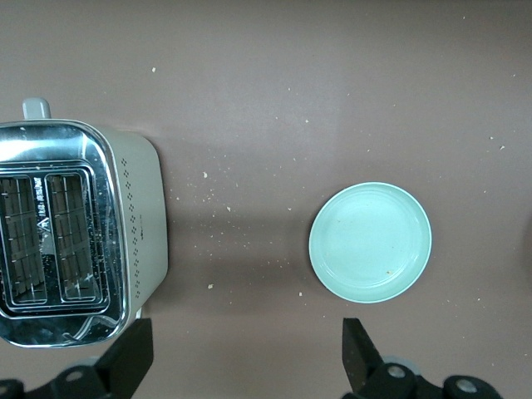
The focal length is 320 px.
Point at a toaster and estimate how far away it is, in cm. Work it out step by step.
Position in the image: (71, 230)
Opposite edges: (83, 123), (83, 344)
Size in pixels = 344 - 123 = 221 px
Physical size ≈ 23.9 cm
Depth = focal length × physical size / size in pixels = 320 × 23.9 / 221 = 34.6 cm
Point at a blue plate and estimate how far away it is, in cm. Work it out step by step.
Position in the image: (370, 241)
Opposite edges: (309, 242), (431, 242)
Size in pixels = 431 - 309 = 122 px
Physical size ≈ 20.0 cm
Depth = focal length × physical size / size in pixels = 320 × 20.0 / 122 = 52.5 cm
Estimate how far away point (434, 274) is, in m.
0.55
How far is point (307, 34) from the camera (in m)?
0.49
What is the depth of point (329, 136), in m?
0.51
